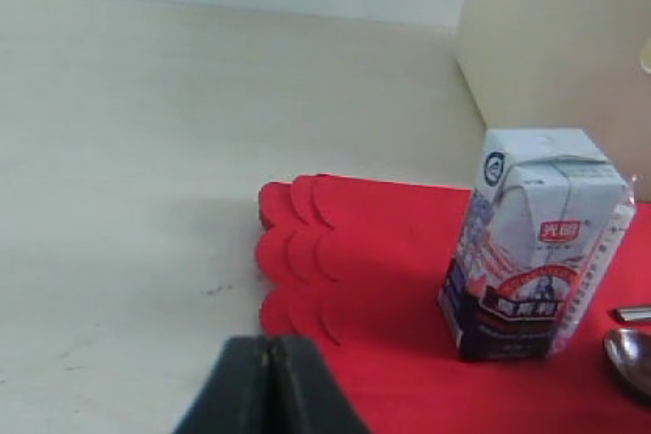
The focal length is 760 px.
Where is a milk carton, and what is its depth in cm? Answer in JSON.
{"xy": [548, 198], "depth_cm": 29.2}
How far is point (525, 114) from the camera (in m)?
0.48
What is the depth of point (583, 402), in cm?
33.7
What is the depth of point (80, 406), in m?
0.32
